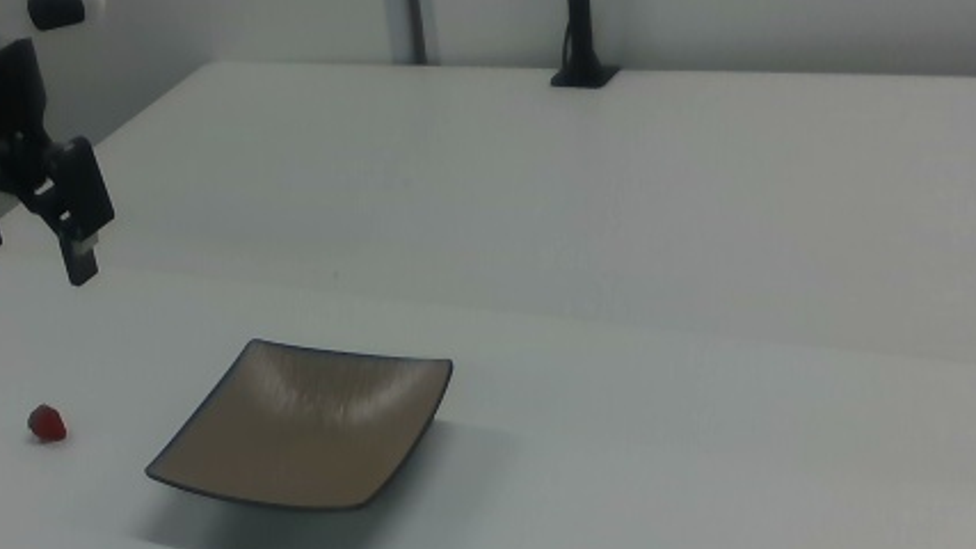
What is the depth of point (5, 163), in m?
0.885
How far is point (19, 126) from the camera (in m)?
0.863
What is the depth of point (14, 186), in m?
0.889
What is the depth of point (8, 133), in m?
0.871
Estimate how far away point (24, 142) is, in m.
0.871
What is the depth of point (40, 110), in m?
0.874
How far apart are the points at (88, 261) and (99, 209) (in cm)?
4.1
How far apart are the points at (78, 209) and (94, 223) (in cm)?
1.7
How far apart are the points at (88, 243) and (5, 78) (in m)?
0.123
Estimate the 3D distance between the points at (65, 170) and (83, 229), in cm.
4.2
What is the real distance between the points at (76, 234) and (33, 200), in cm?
3.5
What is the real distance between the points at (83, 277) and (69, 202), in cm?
6.5
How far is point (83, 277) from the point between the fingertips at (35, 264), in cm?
5.4
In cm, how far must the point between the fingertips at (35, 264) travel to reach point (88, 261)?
5.9
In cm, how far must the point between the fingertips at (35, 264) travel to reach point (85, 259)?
6.0
